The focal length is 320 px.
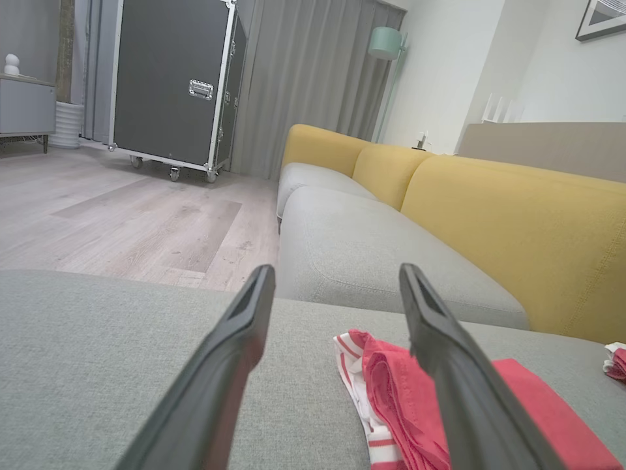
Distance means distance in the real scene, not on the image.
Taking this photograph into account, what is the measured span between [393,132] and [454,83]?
38.42 inches

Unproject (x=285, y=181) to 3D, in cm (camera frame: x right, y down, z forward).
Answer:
(-17.4, -33.7, 205.9)

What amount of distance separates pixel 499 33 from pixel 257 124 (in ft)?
7.960

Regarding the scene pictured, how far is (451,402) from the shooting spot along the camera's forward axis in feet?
0.212

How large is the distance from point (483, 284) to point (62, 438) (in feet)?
2.655

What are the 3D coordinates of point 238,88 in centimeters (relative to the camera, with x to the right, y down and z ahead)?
(-69.7, -137.6, 308.6)

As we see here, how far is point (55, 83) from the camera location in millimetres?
2632

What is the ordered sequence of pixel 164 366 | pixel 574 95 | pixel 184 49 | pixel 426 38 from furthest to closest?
pixel 426 38 > pixel 184 49 > pixel 574 95 > pixel 164 366

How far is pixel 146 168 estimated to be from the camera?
8.838 feet

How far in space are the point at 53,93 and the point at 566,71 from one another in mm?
3173

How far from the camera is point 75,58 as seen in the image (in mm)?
2880

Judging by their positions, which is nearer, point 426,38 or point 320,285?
point 320,285

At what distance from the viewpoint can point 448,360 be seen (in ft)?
0.226

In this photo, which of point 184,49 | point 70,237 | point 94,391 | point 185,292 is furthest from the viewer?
point 184,49

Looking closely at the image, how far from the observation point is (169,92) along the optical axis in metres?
2.314

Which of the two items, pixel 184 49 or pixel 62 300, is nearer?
pixel 62 300

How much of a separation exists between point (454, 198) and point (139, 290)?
1.146 meters

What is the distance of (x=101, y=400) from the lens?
8.70 inches

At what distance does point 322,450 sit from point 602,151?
4.191ft

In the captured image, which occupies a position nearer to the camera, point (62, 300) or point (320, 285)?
point (62, 300)

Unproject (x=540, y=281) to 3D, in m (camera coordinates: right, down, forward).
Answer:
(0.571, 0.116, 0.750)

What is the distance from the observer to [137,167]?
2636 mm

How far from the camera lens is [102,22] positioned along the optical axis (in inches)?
117.88
